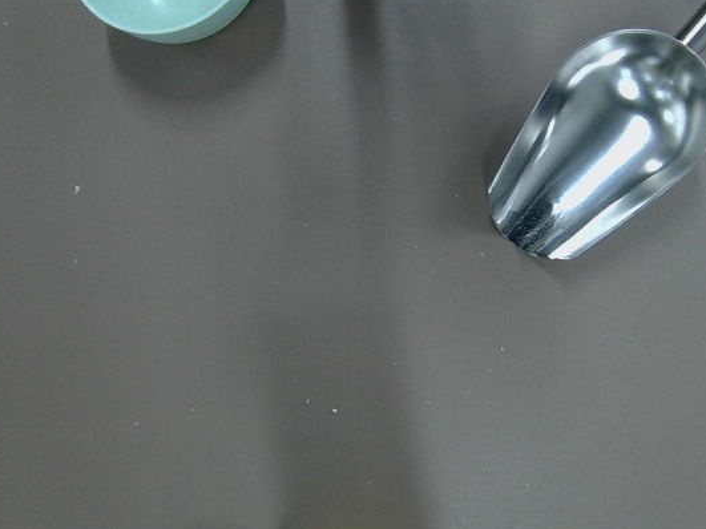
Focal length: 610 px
If I'm looking through this camera, how far away is pixel x=228, y=97?
A: 44.2 centimetres
B: 21.6 centimetres
C: 90.3 centimetres
A: 44.2 centimetres
What's the camera depth reading for pixel x=266, y=472?
A: 41.7 centimetres
B: 75.3 centimetres
C: 135.7 centimetres
D: 23.1 centimetres
A: 41.7 centimetres
How far is pixel x=266, y=472 located from pixel x=228, y=97?
A: 53.7 centimetres
B: 26.3 centimetres
B: 26.3 centimetres
Estimate the camera's range to pixel x=174, y=297.
A: 10.4 centimetres
B: 21.3 centimetres
C: 43.7 centimetres
D: 89.5 centimetres
C: 43.7 centimetres
